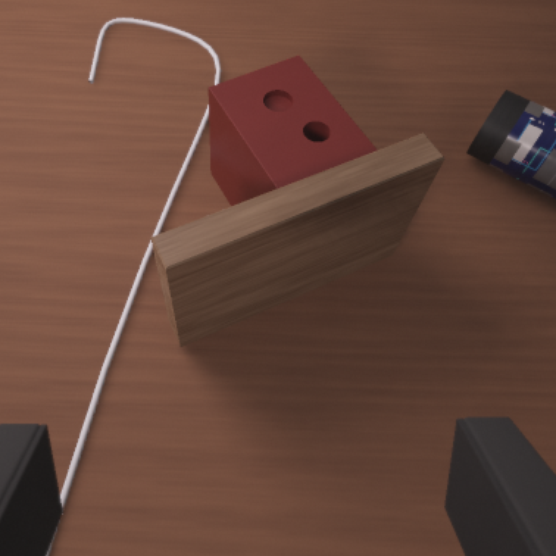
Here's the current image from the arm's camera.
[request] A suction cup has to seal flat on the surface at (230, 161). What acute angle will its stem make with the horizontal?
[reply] 0°
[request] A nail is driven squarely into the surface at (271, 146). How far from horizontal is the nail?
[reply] 90°
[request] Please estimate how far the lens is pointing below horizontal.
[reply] 63°
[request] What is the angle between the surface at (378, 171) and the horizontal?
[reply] 0°
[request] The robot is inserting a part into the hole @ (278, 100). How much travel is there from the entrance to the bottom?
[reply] 4 millimeters
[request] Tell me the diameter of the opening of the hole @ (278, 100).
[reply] 15 millimeters
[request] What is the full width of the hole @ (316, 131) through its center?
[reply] 13 millimeters
